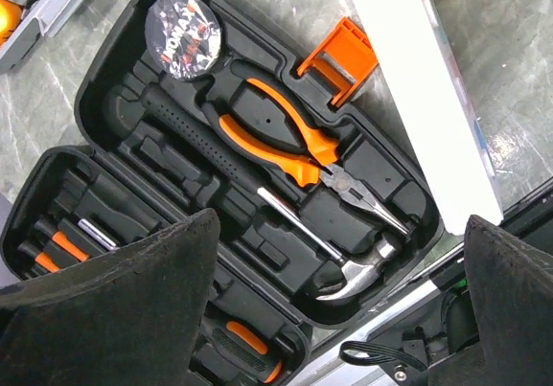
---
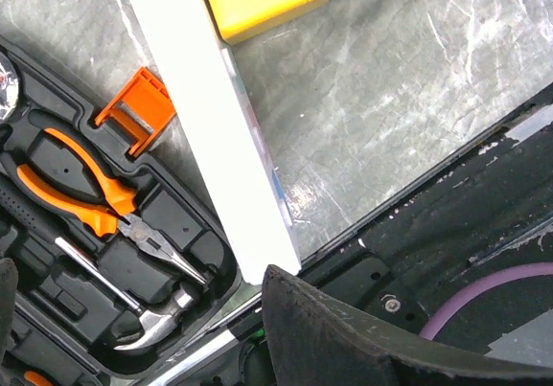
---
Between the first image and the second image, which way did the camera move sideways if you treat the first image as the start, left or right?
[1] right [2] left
[1]
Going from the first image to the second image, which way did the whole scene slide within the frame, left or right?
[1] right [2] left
[2]
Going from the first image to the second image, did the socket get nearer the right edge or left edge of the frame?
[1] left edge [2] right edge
[1]
